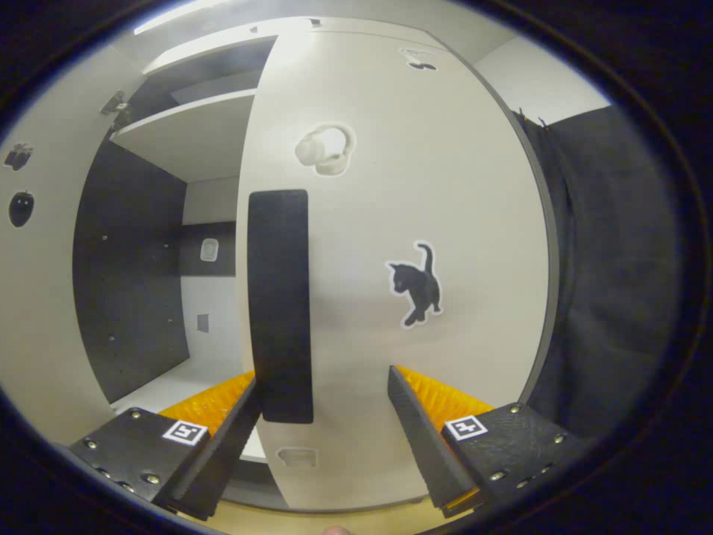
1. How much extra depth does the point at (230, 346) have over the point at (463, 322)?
Roughly 12.4 inches farther from the camera.
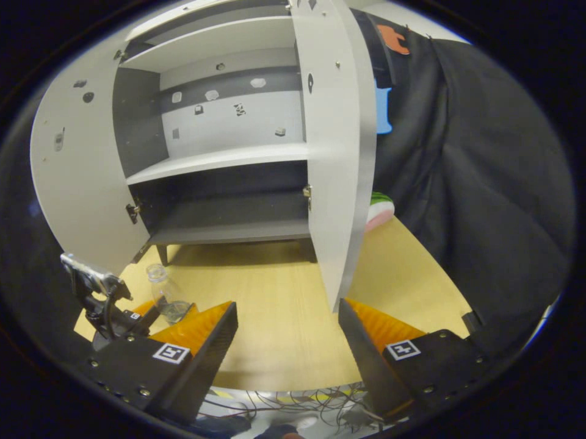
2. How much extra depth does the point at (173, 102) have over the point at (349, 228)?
Roughly 11.9 inches farther from the camera.
